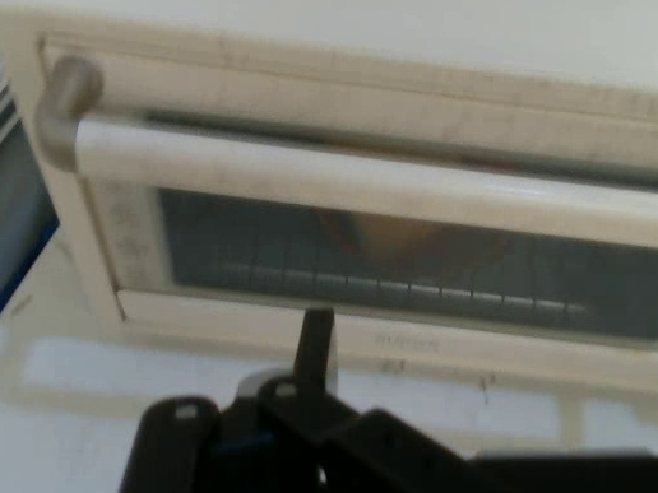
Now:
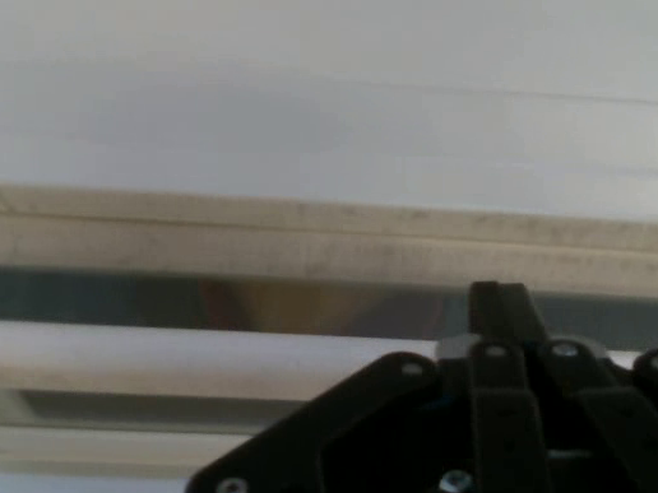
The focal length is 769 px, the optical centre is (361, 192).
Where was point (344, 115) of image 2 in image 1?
[483, 10]
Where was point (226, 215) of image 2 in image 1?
[391, 78]
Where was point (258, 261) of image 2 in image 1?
[406, 124]
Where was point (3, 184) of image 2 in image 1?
[225, 38]
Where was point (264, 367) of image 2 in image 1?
[422, 190]
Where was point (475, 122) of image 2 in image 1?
[589, 23]
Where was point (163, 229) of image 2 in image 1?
[339, 88]
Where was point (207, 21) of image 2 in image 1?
out of view
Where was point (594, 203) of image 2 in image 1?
out of view
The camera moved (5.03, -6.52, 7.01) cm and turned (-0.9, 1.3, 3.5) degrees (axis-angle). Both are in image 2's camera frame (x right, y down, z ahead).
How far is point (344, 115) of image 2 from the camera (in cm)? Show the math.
Match in image 1: (483, 10)
Lens distortion: small
Corrected for the turn = (483, 10) rotated by (0.9, -1.3, -3.5) degrees = (454, -9)
Parallax in y = -9 - 115 = -124 px
Pixels from centre = -9 - 192 = -201 px
Depth = (focal length · move down - pixels from centre · move ahead) / parallax = (769 · (-6.52) - (-201) · 7.01) / (-124) = (-5013.88 - (-1409.01)) / (-124) = -3604.87 / (-124) = 29.1 cm
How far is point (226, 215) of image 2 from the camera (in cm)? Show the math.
Match in image 1: (391, 78)
Lens distortion: small
Corrected for the turn = (391, 78) rotated by (0.9, -1.3, -3.5) degrees = (366, 65)
Parallax in y = 65 - 215 = -150 px
Pixels from centre = 65 - 192 = -127 px
Depth = (focal length · move down - pixels from centre · move ahead) / parallax = (769 · (-6.52) - (-127) · 7.01) / (-150) = (-5013.88 - (-890.27)) / (-150) = -4123.61 / (-150) = 27.5 cm
